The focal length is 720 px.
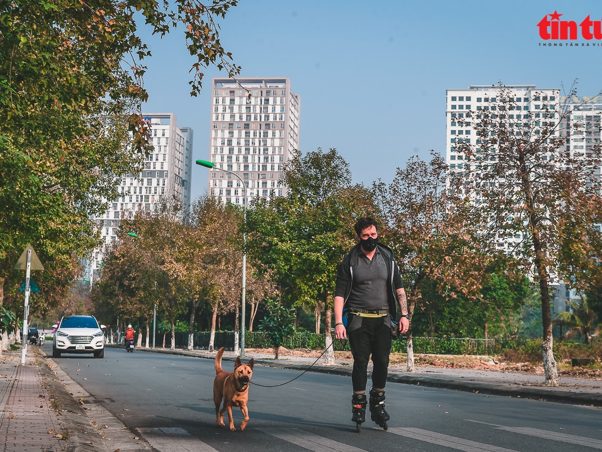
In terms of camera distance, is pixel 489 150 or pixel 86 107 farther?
pixel 489 150

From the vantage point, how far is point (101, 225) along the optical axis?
112ft

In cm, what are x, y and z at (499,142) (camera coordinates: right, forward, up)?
(533, 1941, 223)

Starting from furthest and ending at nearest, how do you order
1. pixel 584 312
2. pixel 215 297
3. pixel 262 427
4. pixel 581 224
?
1. pixel 584 312
2. pixel 215 297
3. pixel 581 224
4. pixel 262 427

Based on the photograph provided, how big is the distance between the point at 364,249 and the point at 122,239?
57.2m

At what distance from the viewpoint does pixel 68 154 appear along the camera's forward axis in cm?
1507

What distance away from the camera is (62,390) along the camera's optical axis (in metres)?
13.9

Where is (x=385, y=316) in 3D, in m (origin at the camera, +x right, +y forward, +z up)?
(0.92, 7.83, -0.97)

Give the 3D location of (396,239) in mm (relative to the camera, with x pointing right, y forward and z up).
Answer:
(3340, 25193, -472)

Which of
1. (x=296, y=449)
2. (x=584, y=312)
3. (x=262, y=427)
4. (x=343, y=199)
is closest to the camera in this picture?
(x=296, y=449)

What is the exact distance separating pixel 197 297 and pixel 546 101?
36.9m

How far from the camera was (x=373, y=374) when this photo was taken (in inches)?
318

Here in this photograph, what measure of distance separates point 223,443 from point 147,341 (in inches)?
2538

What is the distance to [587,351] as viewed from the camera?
106 ft

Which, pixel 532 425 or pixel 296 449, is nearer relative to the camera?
pixel 296 449

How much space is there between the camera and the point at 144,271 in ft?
193

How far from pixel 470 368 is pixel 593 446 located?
24.0 m

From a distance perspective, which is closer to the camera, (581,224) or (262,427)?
(262,427)

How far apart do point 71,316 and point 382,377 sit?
84.6ft

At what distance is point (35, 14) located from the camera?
9.03m

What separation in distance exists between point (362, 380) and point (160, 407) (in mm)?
4601

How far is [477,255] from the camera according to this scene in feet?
64.1

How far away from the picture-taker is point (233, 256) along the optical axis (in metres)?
50.6
